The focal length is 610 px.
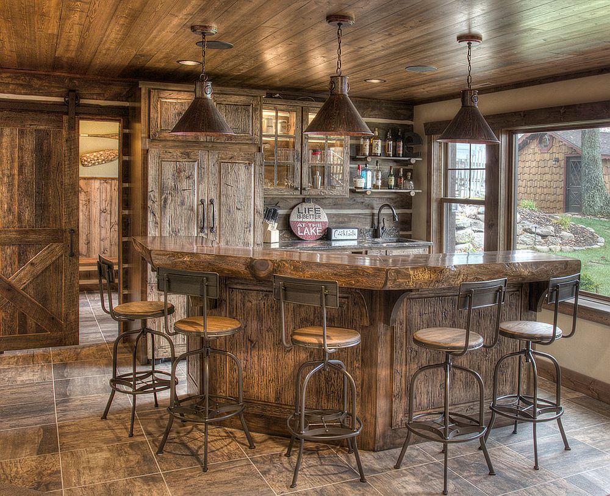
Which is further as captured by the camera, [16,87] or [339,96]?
[16,87]

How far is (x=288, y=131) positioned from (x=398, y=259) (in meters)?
3.06

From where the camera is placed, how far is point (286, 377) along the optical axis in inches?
152

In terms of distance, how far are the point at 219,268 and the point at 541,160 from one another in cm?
343

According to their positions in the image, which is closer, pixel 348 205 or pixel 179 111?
pixel 179 111

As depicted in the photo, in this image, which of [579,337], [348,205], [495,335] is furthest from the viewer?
[348,205]

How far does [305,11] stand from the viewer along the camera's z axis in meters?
3.52

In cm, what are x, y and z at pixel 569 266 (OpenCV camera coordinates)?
(168, 12, 390)

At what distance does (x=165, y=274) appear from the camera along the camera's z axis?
3.56 m

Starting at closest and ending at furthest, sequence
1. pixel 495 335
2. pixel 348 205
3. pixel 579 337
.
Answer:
1. pixel 495 335
2. pixel 579 337
3. pixel 348 205

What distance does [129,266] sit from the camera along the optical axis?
610 centimetres

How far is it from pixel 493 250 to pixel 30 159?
4.52m

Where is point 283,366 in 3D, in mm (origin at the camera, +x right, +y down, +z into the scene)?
(-133, 749, 3869)

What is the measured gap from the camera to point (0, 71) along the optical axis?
18.2ft

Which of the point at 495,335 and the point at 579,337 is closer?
the point at 495,335

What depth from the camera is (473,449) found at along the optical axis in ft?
12.5

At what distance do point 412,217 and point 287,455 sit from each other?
4241mm

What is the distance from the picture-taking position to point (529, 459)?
3660mm

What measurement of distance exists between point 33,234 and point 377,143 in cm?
368

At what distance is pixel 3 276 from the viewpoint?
227 inches

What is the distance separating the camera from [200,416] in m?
3.88

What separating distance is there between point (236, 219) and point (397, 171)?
7.69 ft

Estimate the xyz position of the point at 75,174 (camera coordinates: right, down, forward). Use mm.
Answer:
(-2212, -708, 5906)
